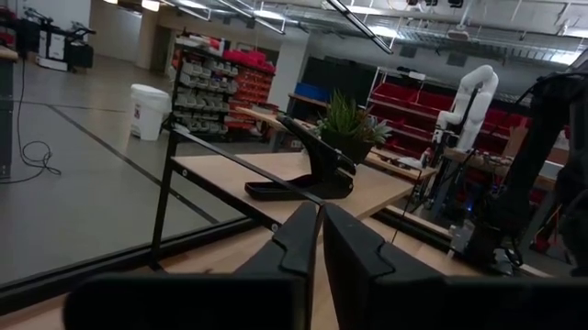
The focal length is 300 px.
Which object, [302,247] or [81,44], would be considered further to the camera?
[81,44]

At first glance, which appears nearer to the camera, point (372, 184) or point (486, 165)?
point (372, 184)

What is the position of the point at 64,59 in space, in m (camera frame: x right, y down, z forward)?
(-3.214, -1.514, 4.084)

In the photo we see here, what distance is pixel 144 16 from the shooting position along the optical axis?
4.244 m

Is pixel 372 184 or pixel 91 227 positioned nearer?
pixel 372 184

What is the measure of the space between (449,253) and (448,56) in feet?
14.079

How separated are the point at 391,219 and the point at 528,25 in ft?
13.025

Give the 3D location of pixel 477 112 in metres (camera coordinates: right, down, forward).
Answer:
(1.267, -0.390, 2.064)

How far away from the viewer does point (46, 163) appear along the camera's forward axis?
2103 mm

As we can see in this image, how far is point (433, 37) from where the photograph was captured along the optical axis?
4144 millimetres

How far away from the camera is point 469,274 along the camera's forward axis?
60.1 cm

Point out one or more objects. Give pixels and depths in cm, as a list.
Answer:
- shelf (206, 90): 393.1 cm

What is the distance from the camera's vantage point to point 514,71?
3.893 m

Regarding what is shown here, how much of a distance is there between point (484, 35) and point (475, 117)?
247.4 centimetres

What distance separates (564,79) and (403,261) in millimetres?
686

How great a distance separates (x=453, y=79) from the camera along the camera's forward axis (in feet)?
13.746

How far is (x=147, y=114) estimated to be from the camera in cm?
306.1

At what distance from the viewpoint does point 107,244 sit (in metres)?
1.490
